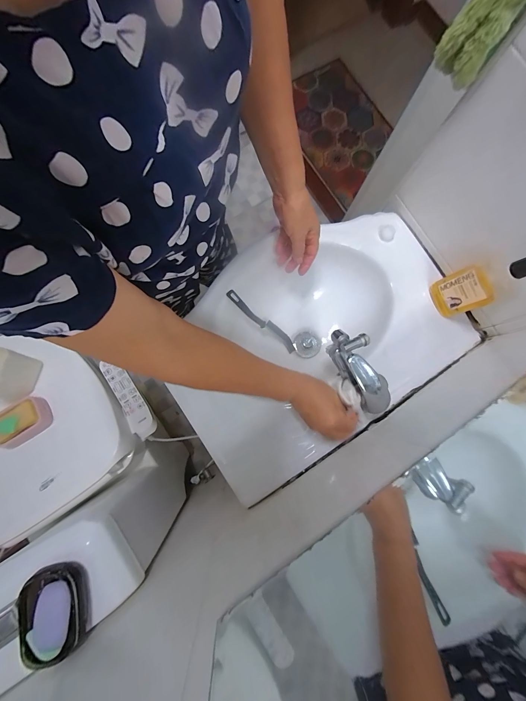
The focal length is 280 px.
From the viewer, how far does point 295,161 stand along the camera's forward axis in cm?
38.7

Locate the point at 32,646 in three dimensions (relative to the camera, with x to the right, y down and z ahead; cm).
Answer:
(-31.5, 40.4, 37.8)

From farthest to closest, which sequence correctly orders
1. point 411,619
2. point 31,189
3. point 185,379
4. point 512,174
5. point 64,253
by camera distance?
point 512,174 → point 411,619 → point 185,379 → point 64,253 → point 31,189

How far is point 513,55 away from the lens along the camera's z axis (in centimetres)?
33.5

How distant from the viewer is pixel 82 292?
7.76 inches

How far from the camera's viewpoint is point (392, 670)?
34.3cm

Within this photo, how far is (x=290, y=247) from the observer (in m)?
0.524

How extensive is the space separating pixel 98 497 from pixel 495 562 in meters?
0.793

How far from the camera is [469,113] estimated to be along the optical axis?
0.404m

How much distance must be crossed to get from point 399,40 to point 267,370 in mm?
2272

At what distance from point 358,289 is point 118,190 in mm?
503

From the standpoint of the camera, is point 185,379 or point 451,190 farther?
point 451,190

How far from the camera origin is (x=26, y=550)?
0.529 m

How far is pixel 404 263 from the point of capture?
1.885 feet

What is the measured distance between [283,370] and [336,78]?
1.970 meters

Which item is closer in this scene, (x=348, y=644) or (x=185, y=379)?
(x=185, y=379)

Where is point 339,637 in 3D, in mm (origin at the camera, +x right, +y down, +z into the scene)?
(130, 486, 469)

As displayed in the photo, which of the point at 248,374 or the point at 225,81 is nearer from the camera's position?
the point at 225,81

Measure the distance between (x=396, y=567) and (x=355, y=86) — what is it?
85.25 inches

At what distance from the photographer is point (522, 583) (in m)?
0.449

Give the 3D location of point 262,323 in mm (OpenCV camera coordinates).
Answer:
(-1, -57, 581)

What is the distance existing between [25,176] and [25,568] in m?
0.681

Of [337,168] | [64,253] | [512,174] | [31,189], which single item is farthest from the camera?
[337,168]
